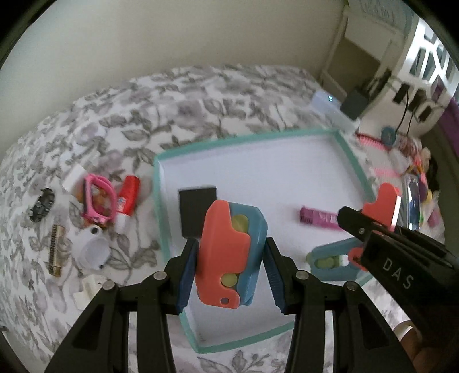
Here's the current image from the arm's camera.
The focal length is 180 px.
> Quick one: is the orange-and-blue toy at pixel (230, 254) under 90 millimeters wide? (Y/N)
Y.
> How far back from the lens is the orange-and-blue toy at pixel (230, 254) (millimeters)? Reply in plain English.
The z-distance from the camera to the orange-and-blue toy at pixel (230, 254) is 102 millimeters.
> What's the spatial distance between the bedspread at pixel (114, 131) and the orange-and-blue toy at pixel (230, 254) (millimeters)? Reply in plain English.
The vector from the bedspread at pixel (114, 131) to the orange-and-blue toy at pixel (230, 254) has a length of 302 millimeters.
